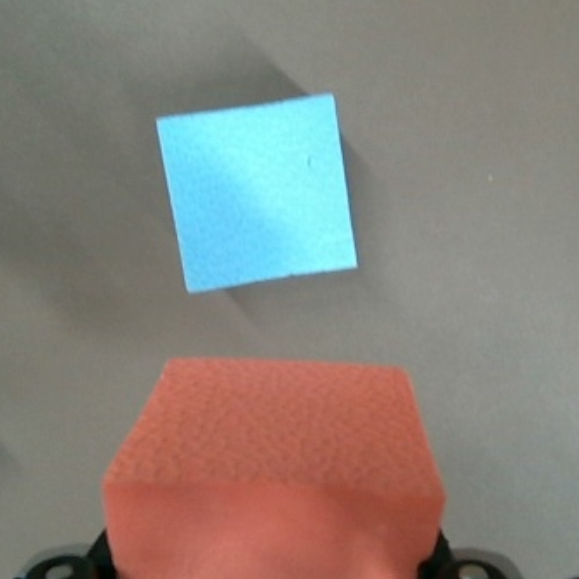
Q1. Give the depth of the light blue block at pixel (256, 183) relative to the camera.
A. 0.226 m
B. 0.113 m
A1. A

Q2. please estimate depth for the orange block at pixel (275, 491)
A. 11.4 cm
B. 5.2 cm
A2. A

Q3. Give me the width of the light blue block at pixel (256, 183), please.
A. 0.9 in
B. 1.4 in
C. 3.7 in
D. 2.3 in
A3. D

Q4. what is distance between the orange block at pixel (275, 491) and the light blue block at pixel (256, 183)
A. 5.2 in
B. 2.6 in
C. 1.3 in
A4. A

